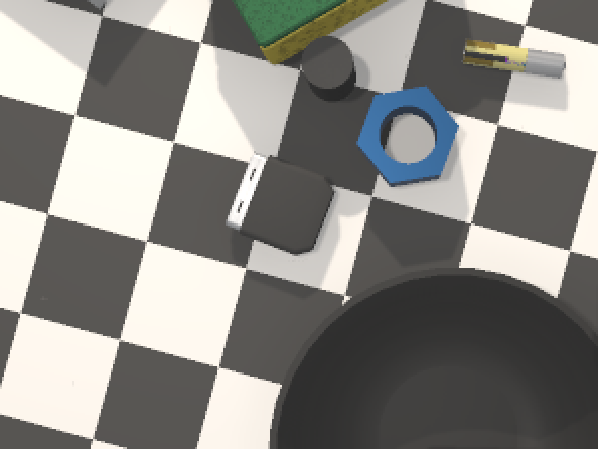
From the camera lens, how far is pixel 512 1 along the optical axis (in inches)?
16.09

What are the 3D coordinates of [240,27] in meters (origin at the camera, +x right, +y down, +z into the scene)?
(-0.025, -0.088, 0.421)

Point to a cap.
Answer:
(329,69)

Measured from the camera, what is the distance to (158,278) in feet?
1.375

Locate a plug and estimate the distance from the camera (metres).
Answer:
(280, 204), 0.402 metres

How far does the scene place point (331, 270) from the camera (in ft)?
1.349

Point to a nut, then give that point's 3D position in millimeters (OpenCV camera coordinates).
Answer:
(421,109), at (53, -49, 391)

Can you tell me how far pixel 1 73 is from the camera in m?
0.431

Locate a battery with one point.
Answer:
(514, 59)

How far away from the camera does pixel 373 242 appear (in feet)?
1.344

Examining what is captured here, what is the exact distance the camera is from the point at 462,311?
387mm

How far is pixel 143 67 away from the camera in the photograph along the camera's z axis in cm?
42.5

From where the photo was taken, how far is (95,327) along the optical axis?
1.381ft
